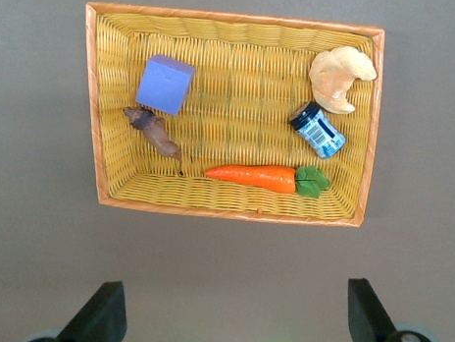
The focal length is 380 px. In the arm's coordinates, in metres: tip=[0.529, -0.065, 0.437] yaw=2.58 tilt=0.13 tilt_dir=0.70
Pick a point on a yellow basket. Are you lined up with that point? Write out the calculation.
Yellow basket: at (251, 61)
Going straight down, the gripper lands at: (264, 117)
Gap right in the image ≈ -0.018 m
Gap up in the image ≈ 0.085 m
Image right, in the arm's axes = (cos(yaw), sin(yaw)) = (cos(2.58), sin(2.58)) = (-0.846, 0.533)
Image up, in the arm's axes = (-sin(yaw), cos(yaw)) = (-0.533, -0.846)
Move = gap right × image right + gap up × image up = -0.018 × (-0.846, 0.533) + 0.085 × (-0.533, -0.846) = (-0.030, -0.082) m
Goal = tip + move = (0.529, -0.065) + (-0.030, -0.082) = (0.499, -0.147) m
Length of the move = √((-0.030)² + (-0.082)²) = 0.087 m
Lined up (within 0.02 m)? 0.087 ≥ 0.02, so no
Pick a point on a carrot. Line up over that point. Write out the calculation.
Carrot: at (277, 179)
Going straight down, the gripper lands at: (264, 117)
Gap right in the image ≈ 0.019 m
Gap up in the image ≈ -0.088 m
Image right, in the arm's axes = (cos(yaw), sin(yaw)) = (cos(2.58), sin(2.58)) = (-0.846, 0.533)
Image up, in the arm's axes = (-sin(yaw), cos(yaw)) = (-0.533, -0.846)
Move = gap right × image right + gap up × image up = 0.019 × (-0.846, 0.533) + (-0.088) × (-0.533, -0.846) = (0.031, 0.085) m
Goal = tip + move = (0.529, -0.065) + (0.031, 0.085) = (0.560, 0.020) m
Length of the move = √(0.031² + 0.085²) = 0.090 m
Lined up before moving (within 0.02 m)? 0.090 ≥ 0.02, so no
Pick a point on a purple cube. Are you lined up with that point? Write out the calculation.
Purple cube: at (166, 81)
Going straight down, the gripper lands at: (264, 117)
Gap right in the image ≈ -0.129 m
Gap up in the image ≈ 0.062 m
Image right, in the arm's axes = (cos(yaw), sin(yaw)) = (cos(2.58), sin(2.58)) = (-0.846, 0.533)
Image up, in the arm's axes = (-sin(yaw), cos(yaw)) = (-0.533, -0.846)
Move = gap right × image right + gap up × image up = -0.129 × (-0.846, 0.533) + 0.062 × (-0.533, -0.846) = (0.076, -0.121) m
Goal = tip + move = (0.529, -0.065) + (0.076, -0.121) = (0.605, -0.186) m
Length of the move = √(0.076² + (-0.121)²) = 0.143 m
Lined up (within 0.02 m)? 0.143 ≥ 0.02, so no
